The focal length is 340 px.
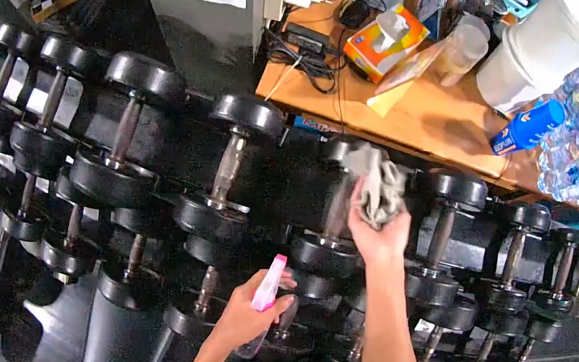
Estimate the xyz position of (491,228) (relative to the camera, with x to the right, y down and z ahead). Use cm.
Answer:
(44.9, 11.8, 65.3)

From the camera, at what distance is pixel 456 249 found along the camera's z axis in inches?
25.75

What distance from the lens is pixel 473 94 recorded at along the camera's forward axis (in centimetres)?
78.9

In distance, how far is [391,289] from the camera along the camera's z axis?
425mm

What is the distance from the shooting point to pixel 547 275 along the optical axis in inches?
25.60

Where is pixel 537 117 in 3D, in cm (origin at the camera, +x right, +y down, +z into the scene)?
(55.1, -12.4, 58.8)

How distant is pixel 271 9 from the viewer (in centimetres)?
67.2

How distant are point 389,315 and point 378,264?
73mm

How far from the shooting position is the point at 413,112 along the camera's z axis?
765mm

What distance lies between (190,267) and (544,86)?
1022 mm

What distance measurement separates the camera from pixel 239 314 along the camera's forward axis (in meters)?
0.428

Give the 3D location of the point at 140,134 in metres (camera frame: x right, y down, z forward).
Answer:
(-0.303, -0.089, 0.632)

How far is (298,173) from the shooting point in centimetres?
65.3

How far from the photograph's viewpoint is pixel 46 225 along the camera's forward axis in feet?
2.853
